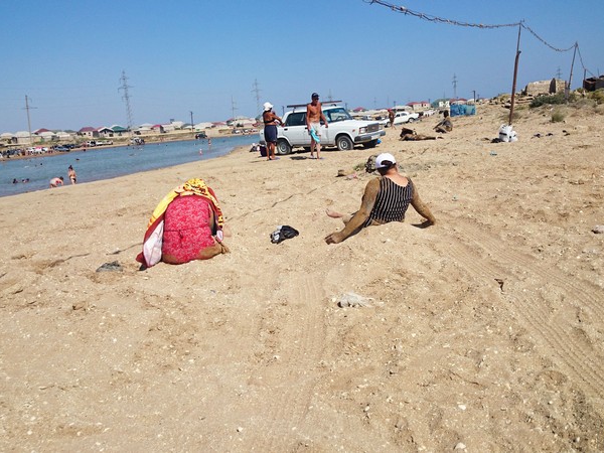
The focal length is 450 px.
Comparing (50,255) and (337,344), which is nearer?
(337,344)

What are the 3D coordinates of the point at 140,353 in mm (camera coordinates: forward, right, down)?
(3434, -1222, 963)

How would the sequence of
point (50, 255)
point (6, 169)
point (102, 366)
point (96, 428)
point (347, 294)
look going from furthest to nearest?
point (6, 169) → point (50, 255) → point (347, 294) → point (102, 366) → point (96, 428)

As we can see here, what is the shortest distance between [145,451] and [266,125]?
42.4 ft

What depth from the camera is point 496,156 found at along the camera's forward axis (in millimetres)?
10058

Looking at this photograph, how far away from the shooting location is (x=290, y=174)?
11.3m

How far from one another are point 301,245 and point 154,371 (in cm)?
276

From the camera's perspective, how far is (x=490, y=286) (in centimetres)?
405

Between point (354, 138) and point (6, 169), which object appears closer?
point (354, 138)

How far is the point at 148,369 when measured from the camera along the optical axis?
3.27 meters

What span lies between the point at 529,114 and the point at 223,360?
22651 mm

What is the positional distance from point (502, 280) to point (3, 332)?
4399 mm

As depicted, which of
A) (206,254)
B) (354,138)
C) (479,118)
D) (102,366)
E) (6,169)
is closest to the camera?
(102,366)

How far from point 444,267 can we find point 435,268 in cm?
10

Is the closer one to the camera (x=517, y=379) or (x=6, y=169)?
(x=517, y=379)

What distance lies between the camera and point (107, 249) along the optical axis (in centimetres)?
608

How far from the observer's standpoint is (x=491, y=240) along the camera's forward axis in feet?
17.2

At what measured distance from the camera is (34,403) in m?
2.92

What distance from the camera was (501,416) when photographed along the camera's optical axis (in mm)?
2487

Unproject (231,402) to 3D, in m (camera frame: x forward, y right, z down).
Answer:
(2.87, -0.45, 1.11)

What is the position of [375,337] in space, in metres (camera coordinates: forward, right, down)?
(3.40, 0.56, 0.84)

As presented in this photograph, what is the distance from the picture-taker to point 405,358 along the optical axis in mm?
3115

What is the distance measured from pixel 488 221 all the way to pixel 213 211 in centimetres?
349
